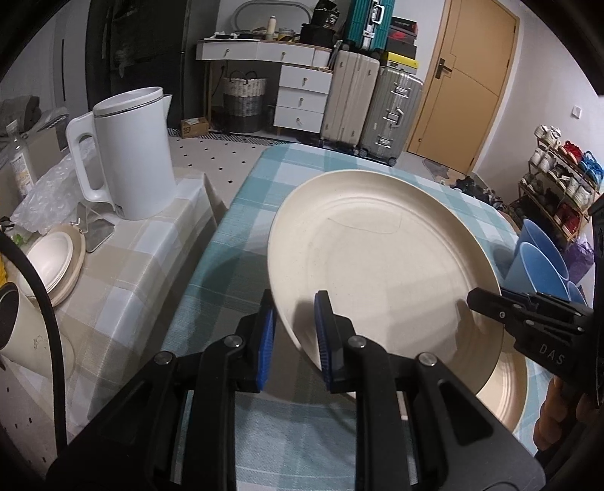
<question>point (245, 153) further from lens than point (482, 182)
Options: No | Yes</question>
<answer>No</answer>
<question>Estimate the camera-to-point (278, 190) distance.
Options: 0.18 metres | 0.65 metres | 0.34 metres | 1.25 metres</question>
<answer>0.34 metres</answer>
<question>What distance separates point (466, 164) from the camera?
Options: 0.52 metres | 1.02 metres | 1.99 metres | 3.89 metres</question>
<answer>1.99 metres</answer>
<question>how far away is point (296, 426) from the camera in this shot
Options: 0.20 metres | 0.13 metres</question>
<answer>0.13 metres</answer>
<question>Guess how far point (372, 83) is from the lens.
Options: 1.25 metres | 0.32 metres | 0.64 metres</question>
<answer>1.25 metres</answer>
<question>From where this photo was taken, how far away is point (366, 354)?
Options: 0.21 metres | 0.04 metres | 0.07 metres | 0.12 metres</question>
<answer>0.07 metres</answer>
